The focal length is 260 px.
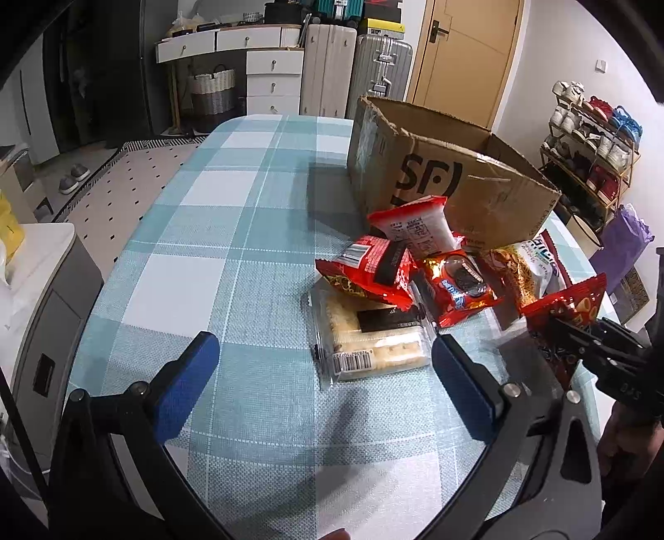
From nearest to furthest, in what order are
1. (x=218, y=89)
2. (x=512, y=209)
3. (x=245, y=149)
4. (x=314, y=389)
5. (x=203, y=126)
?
(x=314, y=389), (x=512, y=209), (x=245, y=149), (x=218, y=89), (x=203, y=126)

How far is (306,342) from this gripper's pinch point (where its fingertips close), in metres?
0.042

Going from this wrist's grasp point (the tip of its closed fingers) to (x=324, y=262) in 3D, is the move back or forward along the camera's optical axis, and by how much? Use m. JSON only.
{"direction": "forward", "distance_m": 0.035}

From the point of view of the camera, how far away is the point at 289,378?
0.146 m

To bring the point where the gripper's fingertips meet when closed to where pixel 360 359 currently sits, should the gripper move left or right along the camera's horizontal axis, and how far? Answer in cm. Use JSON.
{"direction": "right", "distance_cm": 2.1}

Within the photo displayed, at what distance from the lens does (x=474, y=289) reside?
0.173 meters

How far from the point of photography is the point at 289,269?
0.205m

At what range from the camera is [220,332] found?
0.524 feet

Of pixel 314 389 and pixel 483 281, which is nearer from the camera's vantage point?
pixel 314 389

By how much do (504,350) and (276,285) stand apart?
0.201 meters

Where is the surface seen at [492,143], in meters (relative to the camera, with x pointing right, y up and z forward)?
(0.235, 0.163, 0.275)

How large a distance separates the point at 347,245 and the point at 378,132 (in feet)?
0.345

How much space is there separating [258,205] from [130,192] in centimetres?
120.6

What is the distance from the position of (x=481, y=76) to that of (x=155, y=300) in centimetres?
265.1

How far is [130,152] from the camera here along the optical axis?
51.05 inches

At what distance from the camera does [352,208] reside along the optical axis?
27.0cm

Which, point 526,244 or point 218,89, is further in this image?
point 218,89

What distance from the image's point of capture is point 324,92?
135.1cm

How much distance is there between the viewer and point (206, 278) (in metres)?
0.188

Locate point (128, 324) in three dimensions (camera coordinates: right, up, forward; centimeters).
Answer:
(-15.0, -4.9, 14.8)

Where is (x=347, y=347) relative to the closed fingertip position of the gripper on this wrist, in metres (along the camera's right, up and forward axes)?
(0.013, -0.018, 0.017)

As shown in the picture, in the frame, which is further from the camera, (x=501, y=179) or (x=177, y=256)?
(x=177, y=256)

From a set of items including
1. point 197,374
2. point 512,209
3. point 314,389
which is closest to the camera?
point 197,374

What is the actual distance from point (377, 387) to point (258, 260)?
5.31 inches

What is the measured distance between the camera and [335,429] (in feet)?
0.414

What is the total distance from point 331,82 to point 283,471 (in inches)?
67.02

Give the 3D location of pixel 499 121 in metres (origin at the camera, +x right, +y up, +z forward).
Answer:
(1.733, 1.375, 1.813)
